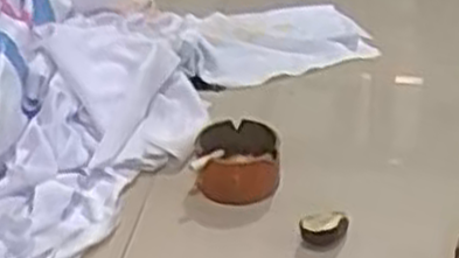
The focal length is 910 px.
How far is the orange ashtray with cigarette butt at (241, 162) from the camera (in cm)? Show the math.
Endpoints: (192, 163), (280, 163)
True size ~ 8.8 cm
Size in pixels = 280 - 192 = 88 px
Distance = focal length * true size / size in pixels = 910 * 8.8 / 88 = 91.0 cm
